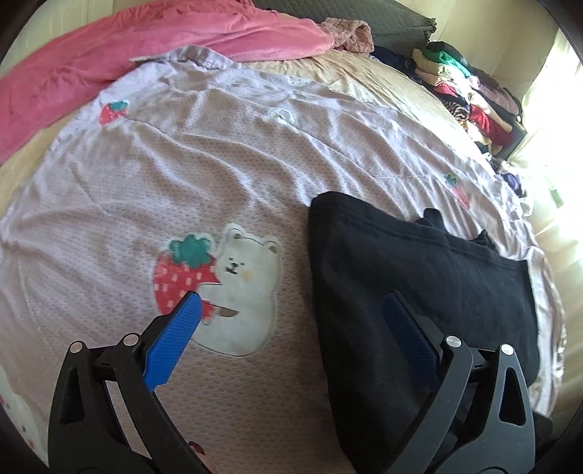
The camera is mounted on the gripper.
Query: How distant is the lilac quilt at <219, 164> from the spot at <208, 197>?
Result: 3.8 centimetres
Query: For my depth test, please say which of the lilac quilt at <219, 164> and the black garment at <419, 284> is the farther object.
Result: The lilac quilt
Query: In this picture, how far from the camera is the spot at <139, 125>?
Result: 20.8 centimetres
Query: Tell me how far into the scene the spot at <464, 220> sits, measured from the camera.
Result: 26.6 centimetres
Query: Are the camera and the spot at <333, 316> separated by more than 7 centimetres? Write 1 for yes and 0 for no.
Result: 1
Query: Estimate the true distance between the black garment at <419, 284> and the spot at <206, 103>.
Result: 30.8 centimetres
Query: Where along the depth axis is the spot at <208, 197>, counting from the camera?
Result: 17.1 centimetres
